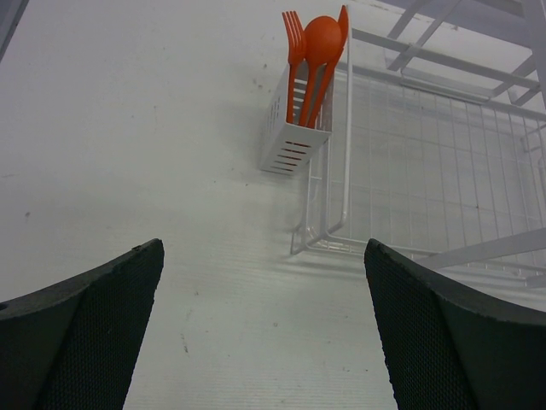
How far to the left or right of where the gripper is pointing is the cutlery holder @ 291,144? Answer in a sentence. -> The lateral offset of the cutlery holder @ 291,144 from the gripper fingertips is 2.3 centimetres to the right.
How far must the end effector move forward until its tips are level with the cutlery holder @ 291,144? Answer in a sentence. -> The forward distance from the fingertips along the approach axis to the cutlery holder @ 291,144 is 20.0 centimetres.
